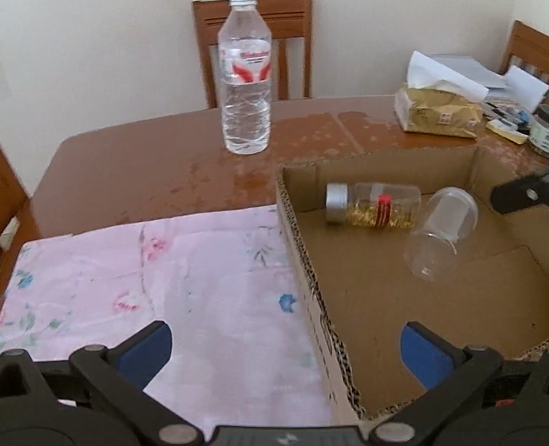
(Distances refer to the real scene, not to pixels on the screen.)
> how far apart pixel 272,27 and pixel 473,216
~0.993 metres
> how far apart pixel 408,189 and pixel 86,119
~1.198 metres
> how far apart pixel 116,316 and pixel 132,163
~0.267 metres
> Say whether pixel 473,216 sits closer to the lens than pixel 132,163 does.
yes
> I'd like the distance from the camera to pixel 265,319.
~0.296 metres
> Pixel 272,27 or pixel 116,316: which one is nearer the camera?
pixel 116,316
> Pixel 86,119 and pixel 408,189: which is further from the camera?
pixel 86,119
